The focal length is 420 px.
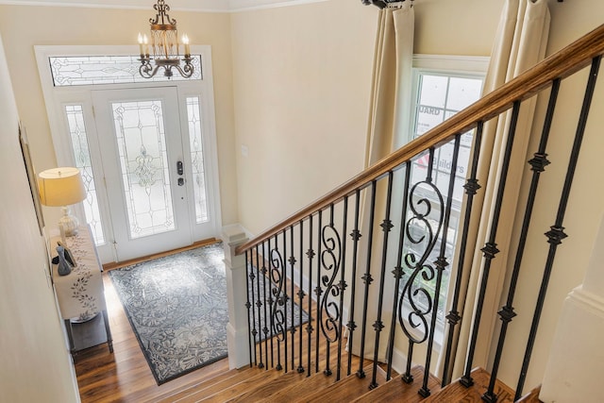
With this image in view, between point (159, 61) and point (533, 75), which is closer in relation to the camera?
point (533, 75)

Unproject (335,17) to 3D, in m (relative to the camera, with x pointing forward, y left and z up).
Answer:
(3.68, -0.29, 1.60)

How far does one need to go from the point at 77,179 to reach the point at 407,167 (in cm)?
340

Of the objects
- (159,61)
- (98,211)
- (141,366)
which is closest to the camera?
(159,61)

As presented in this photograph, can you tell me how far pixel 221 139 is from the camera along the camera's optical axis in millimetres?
5902

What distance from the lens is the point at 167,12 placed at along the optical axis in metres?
5.00

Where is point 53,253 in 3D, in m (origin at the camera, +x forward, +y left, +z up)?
(4.03, 2.36, -0.49)

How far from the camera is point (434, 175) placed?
10.3 feet

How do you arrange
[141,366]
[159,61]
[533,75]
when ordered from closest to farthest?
[533,75] < [159,61] < [141,366]

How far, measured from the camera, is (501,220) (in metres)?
2.38

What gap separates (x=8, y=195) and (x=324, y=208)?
1299 millimetres

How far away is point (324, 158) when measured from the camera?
4.19m

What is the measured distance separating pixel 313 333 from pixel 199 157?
2.97m

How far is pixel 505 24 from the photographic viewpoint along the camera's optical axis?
7.19 feet

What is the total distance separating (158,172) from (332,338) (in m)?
3.20

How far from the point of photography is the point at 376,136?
319cm

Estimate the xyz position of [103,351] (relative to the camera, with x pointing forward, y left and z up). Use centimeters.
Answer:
(412, 193, -146)

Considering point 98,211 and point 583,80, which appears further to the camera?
point 98,211

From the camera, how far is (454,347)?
8.86ft

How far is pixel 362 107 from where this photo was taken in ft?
11.7

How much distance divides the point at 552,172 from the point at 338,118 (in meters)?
2.01

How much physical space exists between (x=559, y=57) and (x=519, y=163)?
1380 millimetres
